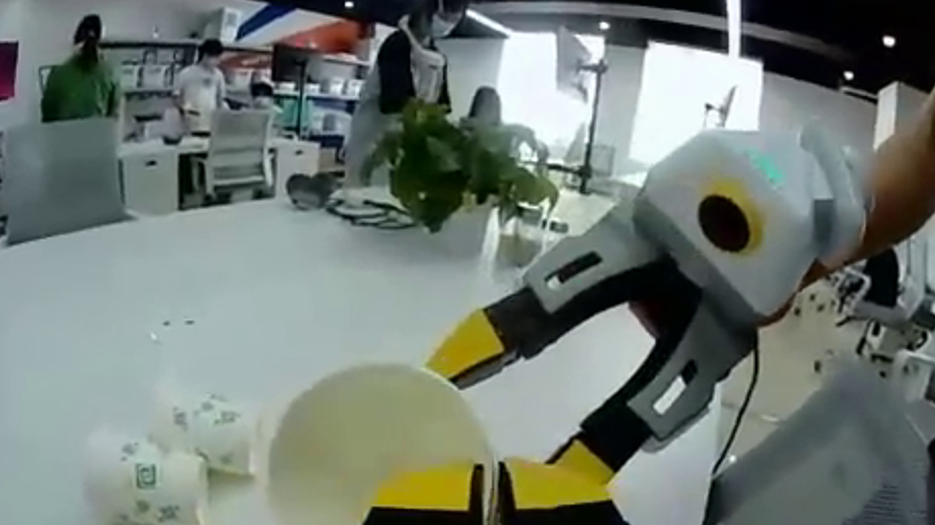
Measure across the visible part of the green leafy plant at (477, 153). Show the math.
Real span ≈ 30.2 cm
Endpoints: (390, 174), (533, 141)
Apparent span = √((533 − 390)² + (174 − 141)²) = 147 px
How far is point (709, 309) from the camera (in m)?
0.17
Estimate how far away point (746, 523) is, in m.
0.27
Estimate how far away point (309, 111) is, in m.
4.02
